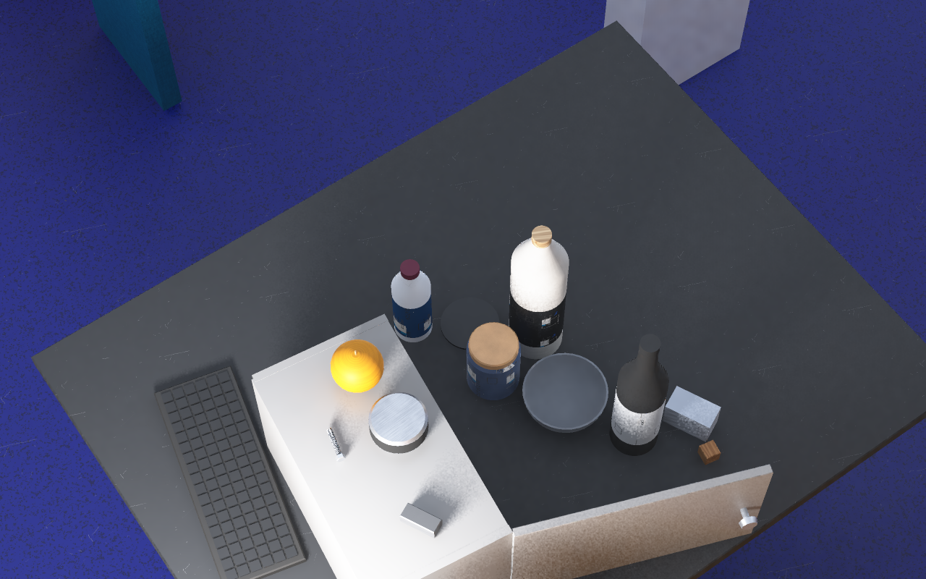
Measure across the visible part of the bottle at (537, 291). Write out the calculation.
Real span: about 8.5 cm
Edges: (510, 291), (566, 293)
Span in pixels = sqrt((566 - 510)^2 + (293 - 291)^2) = 56 px
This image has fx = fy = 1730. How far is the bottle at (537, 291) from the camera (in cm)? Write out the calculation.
Distance from the camera = focal length * real span / span in pixels = 1730 * 8.5 / 56 = 262.6 cm
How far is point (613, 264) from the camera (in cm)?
289.4
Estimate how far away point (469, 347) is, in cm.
268.4
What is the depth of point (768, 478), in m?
2.47
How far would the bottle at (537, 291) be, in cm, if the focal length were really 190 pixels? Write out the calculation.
Distance from the camera = focal length * real span / span in pixels = 190 * 8.5 / 56 = 28.8 cm
